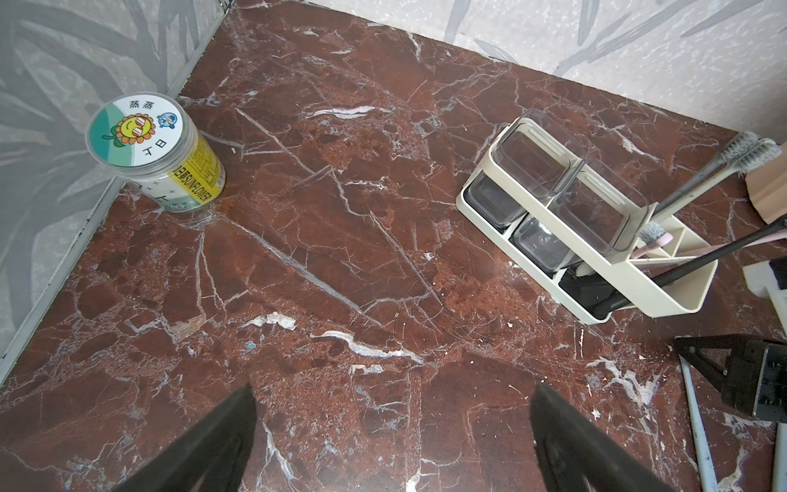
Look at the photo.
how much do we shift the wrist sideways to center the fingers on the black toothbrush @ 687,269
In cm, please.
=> 28.3 centimetres to the right
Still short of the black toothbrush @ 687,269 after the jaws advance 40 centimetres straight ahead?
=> nope
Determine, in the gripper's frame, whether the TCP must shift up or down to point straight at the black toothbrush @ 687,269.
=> down
